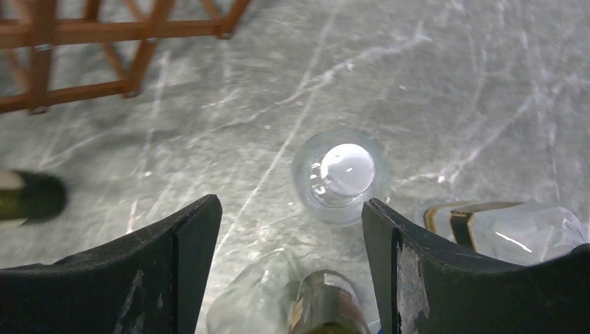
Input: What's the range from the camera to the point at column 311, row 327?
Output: Its depth is about 24.0 cm.
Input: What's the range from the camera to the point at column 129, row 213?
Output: Its depth is about 44.1 cm.
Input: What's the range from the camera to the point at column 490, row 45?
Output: Its depth is about 42.5 cm.
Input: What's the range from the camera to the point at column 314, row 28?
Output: Its depth is about 44.4 cm.
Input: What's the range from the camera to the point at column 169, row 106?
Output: Its depth is about 44.9 cm.
